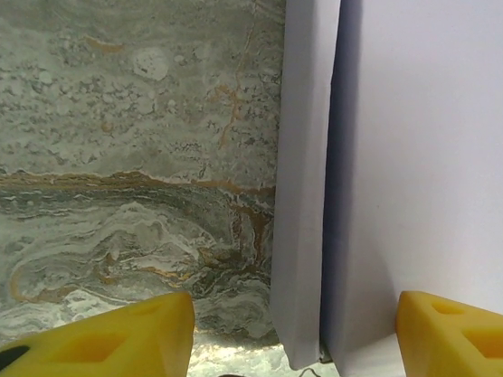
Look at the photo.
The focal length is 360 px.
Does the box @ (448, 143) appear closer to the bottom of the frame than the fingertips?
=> no
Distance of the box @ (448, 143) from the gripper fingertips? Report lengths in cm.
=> approx 6.4 cm
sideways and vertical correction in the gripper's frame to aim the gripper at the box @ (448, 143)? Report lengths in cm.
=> right: 4.4 cm, then up: 3.7 cm
